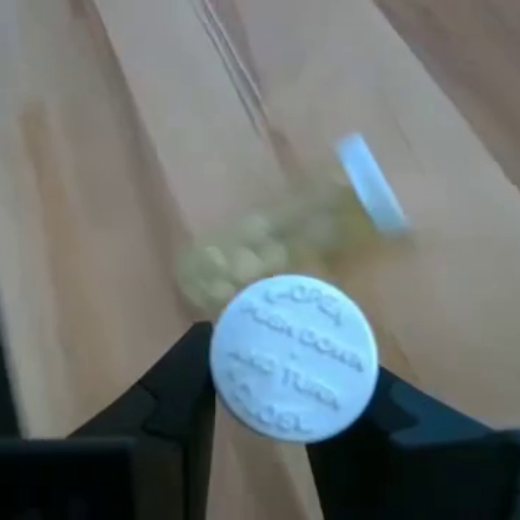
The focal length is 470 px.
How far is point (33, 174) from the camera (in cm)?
20.5
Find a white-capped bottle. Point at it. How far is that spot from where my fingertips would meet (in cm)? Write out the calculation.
Where the fingertips would meet: at (258, 340), depth ≈ 10.9 cm
White-capped bottle: at (295, 358), depth ≈ 6.7 cm
Forward = object depth - fingertip depth = 6.7 - 10.9 = -4.2 cm
Right of the fingertips ≈ 0.1 cm
Down from the fingertips ≈ -0.4 cm
Total distance = sqrt(forward^2 + right^2 + down^2) = sqrt((-4.2)^2 + 0.1^2 + (-0.4)^2) = 4.2 cm
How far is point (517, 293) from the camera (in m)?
0.113
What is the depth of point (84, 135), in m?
0.195
